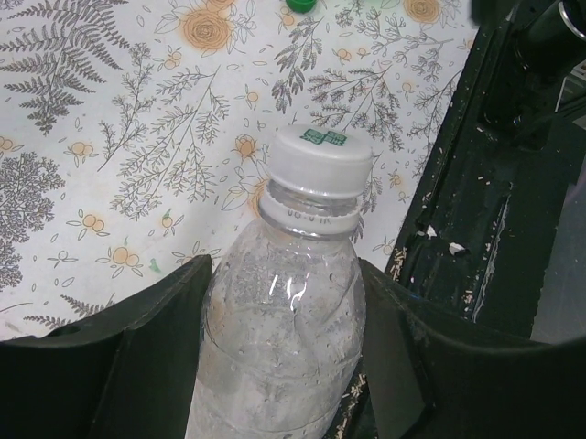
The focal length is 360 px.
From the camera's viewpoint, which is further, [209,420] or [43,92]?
[43,92]

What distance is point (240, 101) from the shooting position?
0.314 m

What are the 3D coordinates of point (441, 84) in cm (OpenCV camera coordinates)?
(15.3, -13.6, 34.9)

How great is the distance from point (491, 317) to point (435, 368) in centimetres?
28.7

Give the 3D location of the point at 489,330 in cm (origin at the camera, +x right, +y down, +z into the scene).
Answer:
(4.5, 2.4, 7.8)

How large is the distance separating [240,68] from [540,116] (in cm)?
29.7

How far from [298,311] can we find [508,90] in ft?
1.200

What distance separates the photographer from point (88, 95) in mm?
295

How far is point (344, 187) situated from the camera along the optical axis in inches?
3.80

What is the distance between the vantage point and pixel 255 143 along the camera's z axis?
1.012 ft

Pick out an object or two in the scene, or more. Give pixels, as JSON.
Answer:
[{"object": "clear bottle", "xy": [279, 338]}]

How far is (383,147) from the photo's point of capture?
326 mm

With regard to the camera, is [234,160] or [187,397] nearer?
[187,397]

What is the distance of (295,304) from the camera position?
10.7 centimetres

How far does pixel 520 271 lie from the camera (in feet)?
1.053

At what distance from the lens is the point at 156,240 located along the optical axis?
0.280 meters
